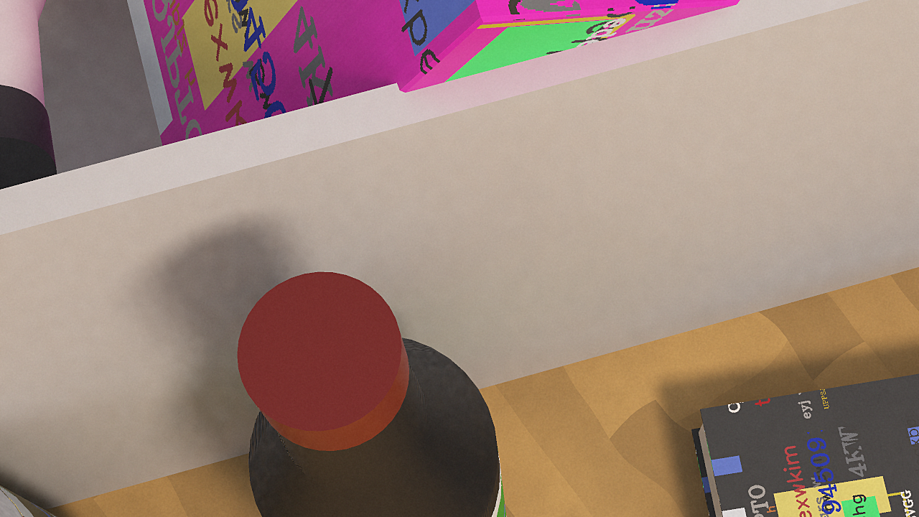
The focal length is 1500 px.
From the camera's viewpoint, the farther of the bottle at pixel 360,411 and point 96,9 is point 96,9.
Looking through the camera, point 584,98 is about 12 inches away.
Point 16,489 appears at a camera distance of 18 inches.
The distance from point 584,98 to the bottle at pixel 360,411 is 3 inches.
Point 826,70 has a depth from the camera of 13 inches.
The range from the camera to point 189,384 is 16 inches.
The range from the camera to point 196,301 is 14 inches.
